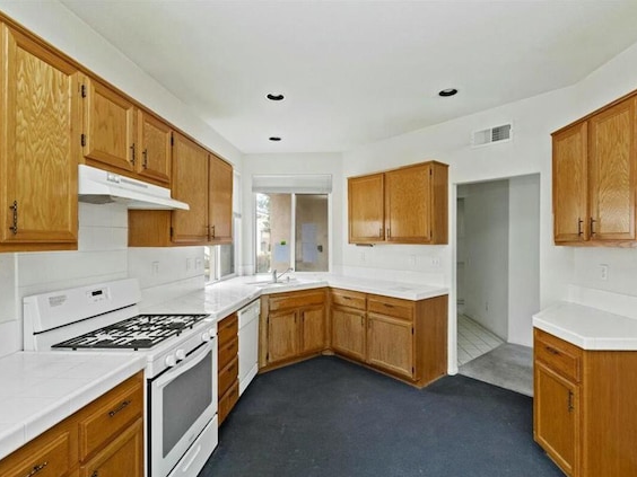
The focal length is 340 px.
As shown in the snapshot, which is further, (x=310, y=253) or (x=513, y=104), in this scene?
(x=310, y=253)

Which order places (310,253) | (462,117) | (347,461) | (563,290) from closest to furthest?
(347,461), (563,290), (462,117), (310,253)

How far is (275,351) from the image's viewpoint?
12.1 ft

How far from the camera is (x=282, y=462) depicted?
221 cm

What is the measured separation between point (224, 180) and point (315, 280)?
65.8 inches

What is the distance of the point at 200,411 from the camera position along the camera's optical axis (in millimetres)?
2145

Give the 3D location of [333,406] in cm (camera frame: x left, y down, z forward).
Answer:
(-14, 145, 291)

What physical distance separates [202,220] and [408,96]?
2080mm

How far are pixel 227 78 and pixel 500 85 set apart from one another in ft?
7.19

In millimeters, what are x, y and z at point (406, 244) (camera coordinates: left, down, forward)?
(-956, 61, 3658)

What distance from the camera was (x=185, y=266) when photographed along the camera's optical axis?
3.27 meters

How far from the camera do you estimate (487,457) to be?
7.30 feet

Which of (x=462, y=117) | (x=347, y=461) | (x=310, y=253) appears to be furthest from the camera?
(x=310, y=253)

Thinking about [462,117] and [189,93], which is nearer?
[189,93]

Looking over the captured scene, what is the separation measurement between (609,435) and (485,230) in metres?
3.62

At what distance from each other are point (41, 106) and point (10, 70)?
0.52 ft

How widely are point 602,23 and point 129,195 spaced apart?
2828mm

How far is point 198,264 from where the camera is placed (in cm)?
350

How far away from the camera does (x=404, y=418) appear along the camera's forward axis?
2.71 meters

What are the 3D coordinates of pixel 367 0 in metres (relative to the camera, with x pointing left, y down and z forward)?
(-0.26, -1.24, 1.77)

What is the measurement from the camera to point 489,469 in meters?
2.11

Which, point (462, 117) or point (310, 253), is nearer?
point (462, 117)

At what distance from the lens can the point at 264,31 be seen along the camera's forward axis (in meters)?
2.05
